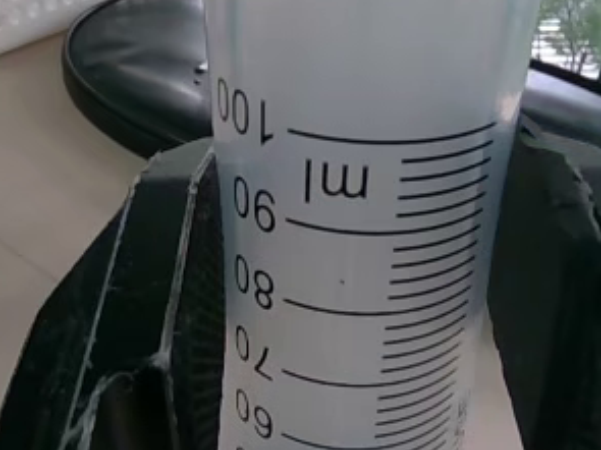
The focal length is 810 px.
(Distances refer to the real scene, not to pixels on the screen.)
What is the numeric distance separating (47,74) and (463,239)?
376 millimetres

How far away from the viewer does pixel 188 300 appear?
0.228 ft

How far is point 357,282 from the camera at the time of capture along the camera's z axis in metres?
0.086

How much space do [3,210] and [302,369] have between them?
0.885 feet

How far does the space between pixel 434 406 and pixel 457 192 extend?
1.19 inches

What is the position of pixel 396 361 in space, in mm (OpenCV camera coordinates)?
(11, 15, 92)

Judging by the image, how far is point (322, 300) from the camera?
0.088 metres

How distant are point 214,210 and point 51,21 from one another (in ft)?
1.309

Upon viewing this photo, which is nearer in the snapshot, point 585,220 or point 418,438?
point 585,220

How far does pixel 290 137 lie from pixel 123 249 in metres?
0.020

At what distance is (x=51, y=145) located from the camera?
37.1cm

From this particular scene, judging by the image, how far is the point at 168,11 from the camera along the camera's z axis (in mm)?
452

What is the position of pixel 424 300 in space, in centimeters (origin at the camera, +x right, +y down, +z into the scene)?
(1.3, 0.8, 8.8)

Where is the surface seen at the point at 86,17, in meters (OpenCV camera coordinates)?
(-0.121, -0.118, 0.441)

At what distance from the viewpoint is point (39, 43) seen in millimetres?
443

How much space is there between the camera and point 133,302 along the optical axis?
2.62 inches

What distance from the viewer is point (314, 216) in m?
0.082

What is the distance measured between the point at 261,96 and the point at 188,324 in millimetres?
24

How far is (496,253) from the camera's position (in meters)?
0.093
